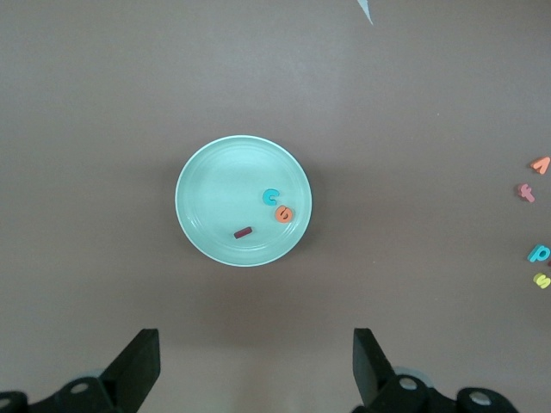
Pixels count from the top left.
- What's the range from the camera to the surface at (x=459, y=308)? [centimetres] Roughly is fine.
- Roughly 57cm.
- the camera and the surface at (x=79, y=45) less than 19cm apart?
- No.
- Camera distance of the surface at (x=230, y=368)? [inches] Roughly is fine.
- Roughly 23in.
